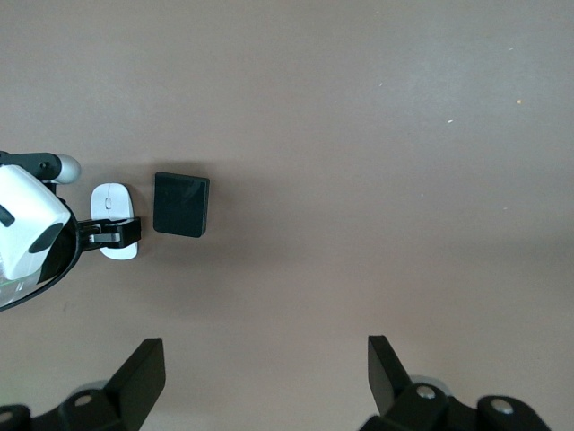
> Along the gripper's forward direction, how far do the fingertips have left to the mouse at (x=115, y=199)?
0.324 metres
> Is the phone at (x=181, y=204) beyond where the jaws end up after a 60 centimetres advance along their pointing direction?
no
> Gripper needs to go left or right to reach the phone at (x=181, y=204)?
left
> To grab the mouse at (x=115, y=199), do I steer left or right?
left
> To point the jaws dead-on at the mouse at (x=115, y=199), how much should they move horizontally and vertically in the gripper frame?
0.227 metres to the left / 0.047 metres up
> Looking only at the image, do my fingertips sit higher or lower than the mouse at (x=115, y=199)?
lower
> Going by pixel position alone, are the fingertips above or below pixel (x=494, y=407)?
above
